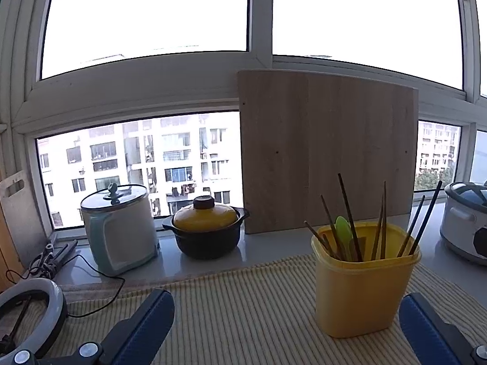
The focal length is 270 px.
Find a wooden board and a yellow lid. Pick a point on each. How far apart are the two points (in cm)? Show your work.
Wooden board: at (309, 128), depth: about 66.7 cm
Yellow lid: at (203, 216), depth: about 56.8 cm
Gap in the image plane: about 32.5 cm
Depth gap = 66.7 - 56.8 = 9.9 cm
Total distance = sqrt(gap in the image plane^2 + depth gap^2) = sqrt(32.5^2 + 9.9^2) = 34.0 cm
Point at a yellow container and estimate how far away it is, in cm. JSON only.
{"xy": [358, 296], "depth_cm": 33.1}
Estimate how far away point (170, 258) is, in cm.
58.4
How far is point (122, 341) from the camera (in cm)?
7.0
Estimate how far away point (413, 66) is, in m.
0.81
